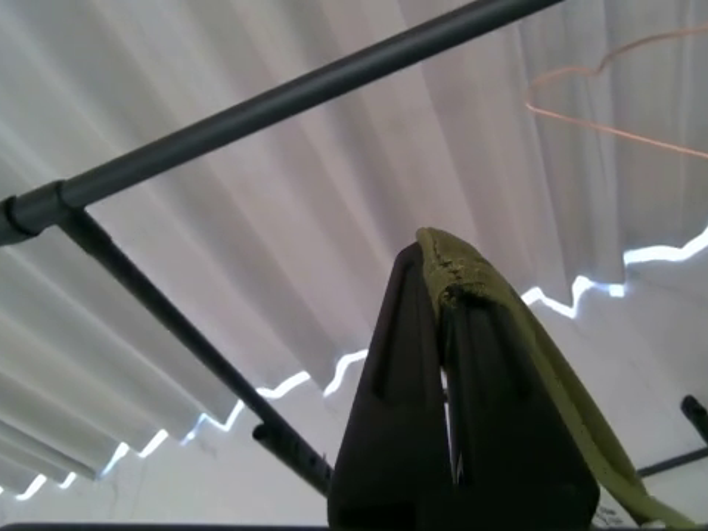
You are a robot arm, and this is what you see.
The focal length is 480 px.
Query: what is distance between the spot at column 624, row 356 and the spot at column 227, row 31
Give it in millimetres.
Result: 1251
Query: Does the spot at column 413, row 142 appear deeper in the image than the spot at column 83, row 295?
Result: no
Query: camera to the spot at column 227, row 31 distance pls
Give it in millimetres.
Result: 935
